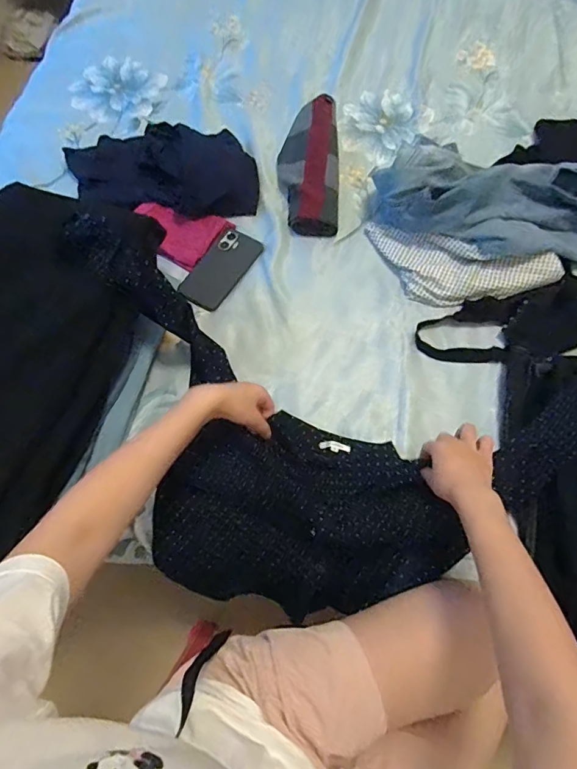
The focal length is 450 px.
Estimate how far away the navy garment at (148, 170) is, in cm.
85.6
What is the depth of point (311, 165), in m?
0.827
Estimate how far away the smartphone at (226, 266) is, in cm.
80.9
